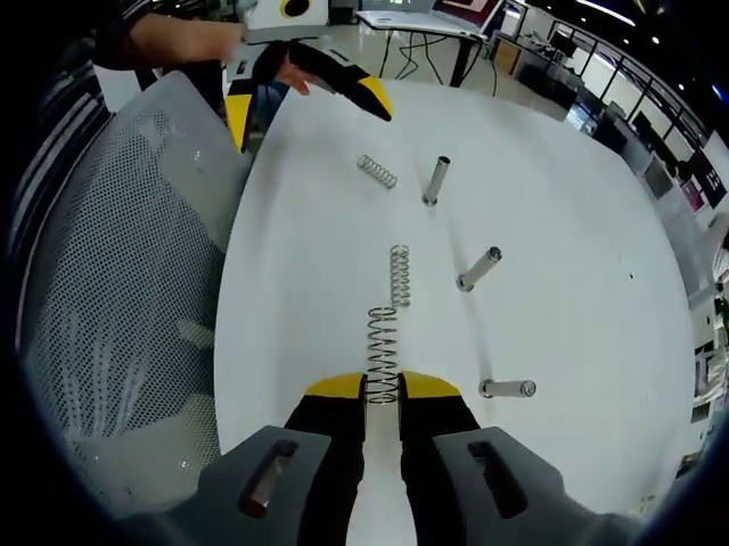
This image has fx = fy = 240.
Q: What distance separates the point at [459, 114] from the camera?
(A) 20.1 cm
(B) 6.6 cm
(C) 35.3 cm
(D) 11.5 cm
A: C
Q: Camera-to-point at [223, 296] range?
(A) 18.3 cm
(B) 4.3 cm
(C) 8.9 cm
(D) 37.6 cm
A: A
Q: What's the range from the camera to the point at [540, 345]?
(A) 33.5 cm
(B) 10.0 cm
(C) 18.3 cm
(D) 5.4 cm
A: C
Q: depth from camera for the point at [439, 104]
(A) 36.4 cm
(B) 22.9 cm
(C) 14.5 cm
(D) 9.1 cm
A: A
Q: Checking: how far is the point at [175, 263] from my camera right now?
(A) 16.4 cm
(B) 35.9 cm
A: A
